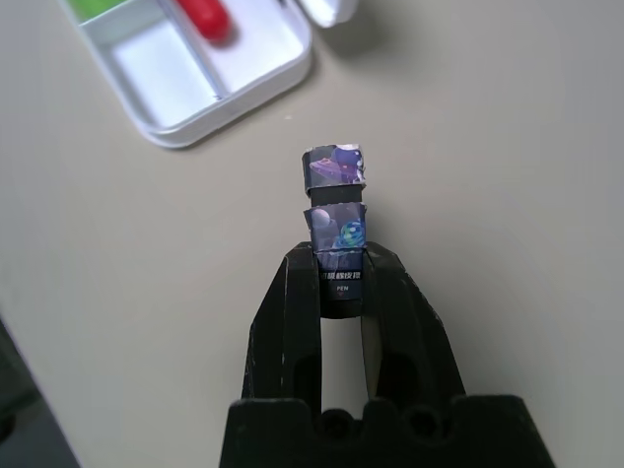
Query: The point at [329, 270] and the point at [151, 12]: which one is nearer to the camera?
Result: the point at [329, 270]
Query: Depth reading at the point at [277, 49]?
Result: 175 mm
Query: i need the depth for the point at [158, 48]
Result: 175 mm
Query: What distance is the point at [260, 31] from the camera at?
Result: 176 mm
Query: what depth is the point at [152, 167] at
Result: 171 mm
Query: Work out how far the point at [155, 307] is from the camera's viewpoint.
Result: 163 mm
Query: Length of the straight line joining the point at [152, 167] and the point at [277, 49]?
Result: 77 mm
